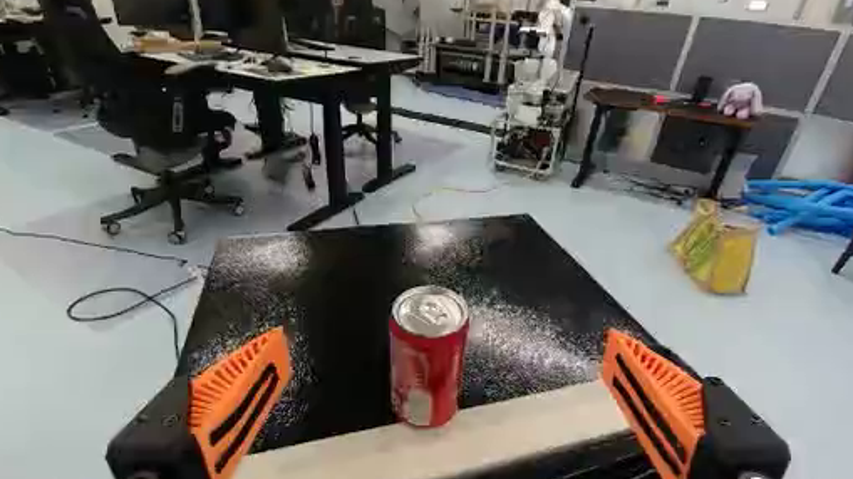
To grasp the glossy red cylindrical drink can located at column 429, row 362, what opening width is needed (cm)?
5.3 centimeters.
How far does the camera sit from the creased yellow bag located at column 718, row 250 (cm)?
189.6 centimeters.
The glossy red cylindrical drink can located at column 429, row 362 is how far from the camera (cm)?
28.0 centimeters.
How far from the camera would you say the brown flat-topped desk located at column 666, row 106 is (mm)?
2607 millimeters.
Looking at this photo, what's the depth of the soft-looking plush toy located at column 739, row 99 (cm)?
244.4 centimeters.
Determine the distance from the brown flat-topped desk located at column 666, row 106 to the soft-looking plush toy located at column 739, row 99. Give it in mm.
407 millimeters.
